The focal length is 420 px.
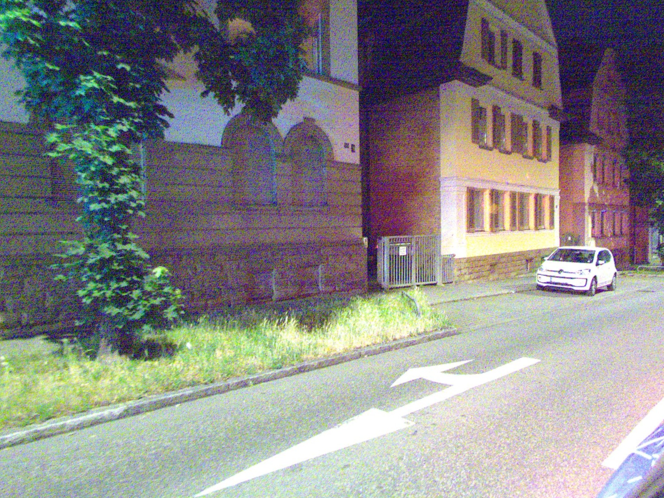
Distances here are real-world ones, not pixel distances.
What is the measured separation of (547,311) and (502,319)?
5.34 feet

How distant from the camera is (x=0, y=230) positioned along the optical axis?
19.3 ft

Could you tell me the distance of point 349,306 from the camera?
25.0 ft

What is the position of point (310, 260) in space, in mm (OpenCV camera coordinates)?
(-521, 264, 9955)

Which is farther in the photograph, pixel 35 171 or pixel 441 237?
pixel 441 237

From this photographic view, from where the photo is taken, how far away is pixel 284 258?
942 cm

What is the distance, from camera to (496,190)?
16.1 m

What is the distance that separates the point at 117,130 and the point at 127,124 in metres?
0.13

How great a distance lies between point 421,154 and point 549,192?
27.3ft

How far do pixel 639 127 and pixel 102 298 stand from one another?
27644 millimetres

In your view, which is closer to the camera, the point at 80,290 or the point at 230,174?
the point at 80,290

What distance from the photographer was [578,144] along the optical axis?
23758 mm

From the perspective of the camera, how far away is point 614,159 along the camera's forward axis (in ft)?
87.6

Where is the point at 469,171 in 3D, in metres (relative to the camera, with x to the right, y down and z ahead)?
(4.77, -2.61, 14.99)

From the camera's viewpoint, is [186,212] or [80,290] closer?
[80,290]

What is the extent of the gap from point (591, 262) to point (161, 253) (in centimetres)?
1276

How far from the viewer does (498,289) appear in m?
13.2

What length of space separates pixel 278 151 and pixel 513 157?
38.4 feet

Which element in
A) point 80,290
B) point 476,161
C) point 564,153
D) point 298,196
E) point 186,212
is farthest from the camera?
point 564,153

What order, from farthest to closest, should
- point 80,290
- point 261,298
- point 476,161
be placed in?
point 476,161
point 261,298
point 80,290

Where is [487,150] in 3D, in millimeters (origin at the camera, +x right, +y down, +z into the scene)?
(5671, -3488, 15754)

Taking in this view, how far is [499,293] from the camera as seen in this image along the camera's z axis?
498 inches

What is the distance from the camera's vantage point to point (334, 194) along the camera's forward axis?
10.5 m
